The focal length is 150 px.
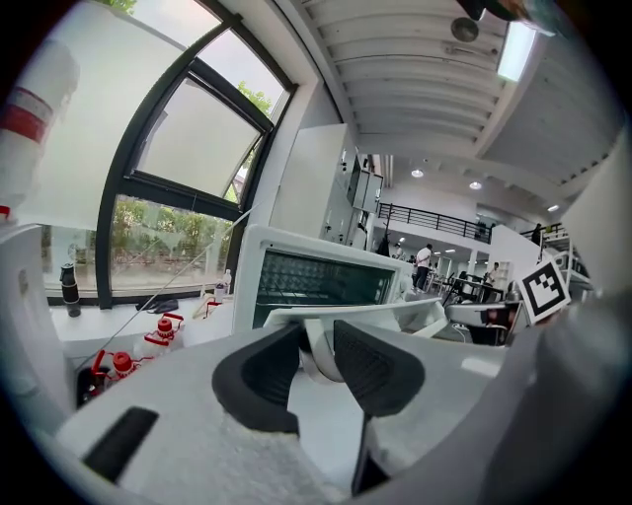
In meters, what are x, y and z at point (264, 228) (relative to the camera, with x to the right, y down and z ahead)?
(-0.068, -0.027, 0.188)

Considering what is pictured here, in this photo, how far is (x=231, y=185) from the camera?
1176 millimetres

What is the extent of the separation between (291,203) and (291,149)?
473mm

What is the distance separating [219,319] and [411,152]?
274.2 centimetres

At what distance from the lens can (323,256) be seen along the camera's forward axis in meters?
0.242

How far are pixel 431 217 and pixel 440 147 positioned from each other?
4945mm

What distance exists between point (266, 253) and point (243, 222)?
110.8 cm

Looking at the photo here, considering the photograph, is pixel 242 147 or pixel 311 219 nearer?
pixel 311 219

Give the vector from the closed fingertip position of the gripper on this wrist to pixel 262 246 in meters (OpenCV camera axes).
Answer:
(-0.081, -0.057, 0.083)

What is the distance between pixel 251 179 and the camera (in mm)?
1114

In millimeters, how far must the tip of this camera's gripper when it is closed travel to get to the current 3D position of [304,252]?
128

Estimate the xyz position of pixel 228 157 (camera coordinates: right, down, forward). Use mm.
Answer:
(-699, -733, 978)

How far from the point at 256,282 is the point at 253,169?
1240mm

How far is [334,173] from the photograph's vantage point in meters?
0.859

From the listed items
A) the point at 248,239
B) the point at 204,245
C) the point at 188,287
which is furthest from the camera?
the point at 204,245

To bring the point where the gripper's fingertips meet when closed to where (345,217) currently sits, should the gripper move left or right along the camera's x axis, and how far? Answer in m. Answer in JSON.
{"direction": "right", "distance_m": 0.235}

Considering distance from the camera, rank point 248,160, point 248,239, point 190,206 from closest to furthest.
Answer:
point 248,239 < point 190,206 < point 248,160

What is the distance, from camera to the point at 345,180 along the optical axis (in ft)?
3.428

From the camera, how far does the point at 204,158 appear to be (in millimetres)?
824

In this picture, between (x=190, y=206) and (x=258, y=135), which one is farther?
(x=258, y=135)

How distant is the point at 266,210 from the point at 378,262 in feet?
3.214

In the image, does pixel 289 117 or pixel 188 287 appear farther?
pixel 289 117

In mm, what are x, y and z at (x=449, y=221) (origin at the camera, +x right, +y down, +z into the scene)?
(5535, -1147, 4924)

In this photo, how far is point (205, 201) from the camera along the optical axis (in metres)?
0.837

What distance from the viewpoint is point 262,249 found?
194 mm

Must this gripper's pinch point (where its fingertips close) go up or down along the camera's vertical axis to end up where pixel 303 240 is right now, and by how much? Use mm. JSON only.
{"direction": "up", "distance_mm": 66}

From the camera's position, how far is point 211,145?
0.825 meters
